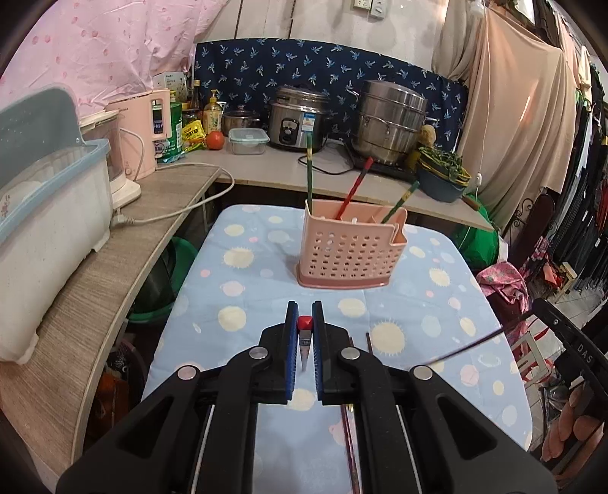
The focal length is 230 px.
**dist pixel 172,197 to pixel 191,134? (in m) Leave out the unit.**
0.510

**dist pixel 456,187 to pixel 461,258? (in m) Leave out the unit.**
0.331

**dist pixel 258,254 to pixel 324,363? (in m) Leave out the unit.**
0.413

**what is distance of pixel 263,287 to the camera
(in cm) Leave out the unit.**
40.7

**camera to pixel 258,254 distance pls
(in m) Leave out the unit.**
0.470

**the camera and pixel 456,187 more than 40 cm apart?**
yes

